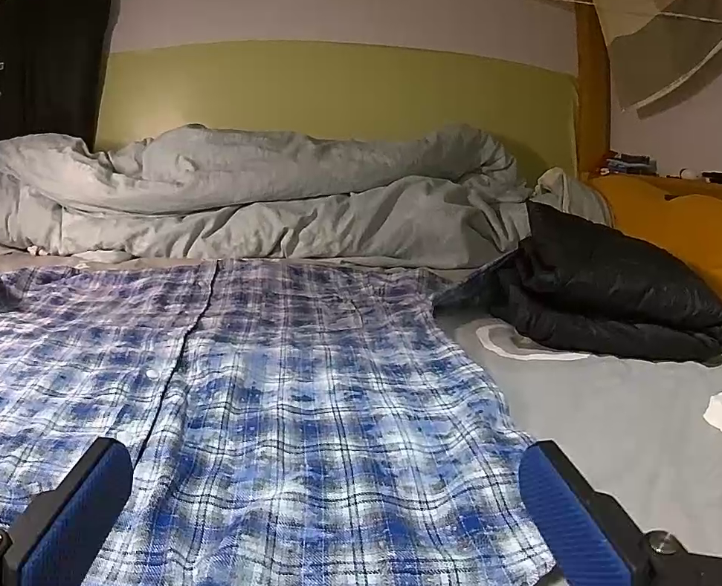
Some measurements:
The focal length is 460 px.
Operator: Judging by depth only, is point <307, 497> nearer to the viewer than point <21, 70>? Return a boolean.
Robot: true
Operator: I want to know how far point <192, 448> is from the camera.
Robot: about 10.6 inches
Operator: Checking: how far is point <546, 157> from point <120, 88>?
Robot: about 51.1 inches
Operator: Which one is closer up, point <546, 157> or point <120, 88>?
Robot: point <120, 88>
